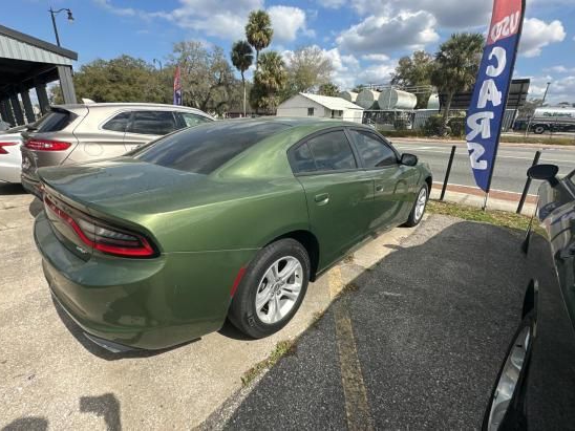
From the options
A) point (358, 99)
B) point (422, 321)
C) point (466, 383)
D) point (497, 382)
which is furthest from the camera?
point (358, 99)

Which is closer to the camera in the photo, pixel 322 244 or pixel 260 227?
pixel 260 227

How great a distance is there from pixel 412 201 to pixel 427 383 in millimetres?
2552

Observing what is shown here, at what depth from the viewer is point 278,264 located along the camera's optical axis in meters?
2.17

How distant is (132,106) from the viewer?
4.88 meters

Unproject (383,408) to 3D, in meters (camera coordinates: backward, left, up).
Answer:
(-1.76, -0.54, -1.10)

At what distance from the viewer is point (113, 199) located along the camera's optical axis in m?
1.54

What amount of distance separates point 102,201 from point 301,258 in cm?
136

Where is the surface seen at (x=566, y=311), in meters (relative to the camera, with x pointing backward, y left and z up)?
(-1.11, -0.97, -0.34)

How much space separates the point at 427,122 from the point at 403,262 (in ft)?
94.0

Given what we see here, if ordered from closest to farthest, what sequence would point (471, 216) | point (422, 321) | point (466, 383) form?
point (466, 383)
point (422, 321)
point (471, 216)

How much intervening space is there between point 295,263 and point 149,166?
131 cm

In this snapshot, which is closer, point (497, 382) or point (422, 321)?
point (497, 382)

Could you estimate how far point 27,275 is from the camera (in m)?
2.89

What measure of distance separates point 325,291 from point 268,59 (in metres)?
34.0

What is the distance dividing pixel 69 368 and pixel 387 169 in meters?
3.17

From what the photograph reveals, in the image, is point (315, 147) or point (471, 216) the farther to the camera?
point (471, 216)

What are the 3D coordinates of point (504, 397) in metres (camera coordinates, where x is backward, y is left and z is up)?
(-1.43, -0.98, -0.83)

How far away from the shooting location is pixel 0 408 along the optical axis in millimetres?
1606

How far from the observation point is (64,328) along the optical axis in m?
2.22

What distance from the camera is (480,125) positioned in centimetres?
500

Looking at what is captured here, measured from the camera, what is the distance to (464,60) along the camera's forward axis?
2455cm

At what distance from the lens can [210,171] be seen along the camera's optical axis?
1.99 metres
